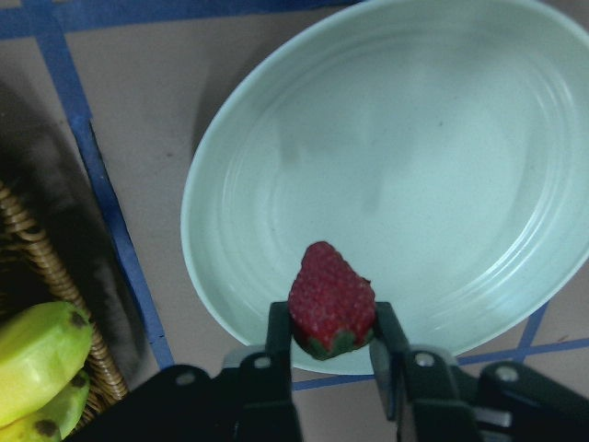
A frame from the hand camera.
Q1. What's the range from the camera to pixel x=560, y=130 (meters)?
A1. Its depth is about 0.186m.

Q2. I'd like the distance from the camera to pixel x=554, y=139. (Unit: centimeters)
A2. Approximately 18.9cm.

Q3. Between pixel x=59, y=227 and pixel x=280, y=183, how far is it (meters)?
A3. Just about 0.101m.

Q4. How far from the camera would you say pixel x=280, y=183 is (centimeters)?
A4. I'd estimate 18.5cm.

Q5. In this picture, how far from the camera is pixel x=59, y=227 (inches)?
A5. Looks like 7.5in.

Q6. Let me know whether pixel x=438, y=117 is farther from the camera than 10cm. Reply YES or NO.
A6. YES

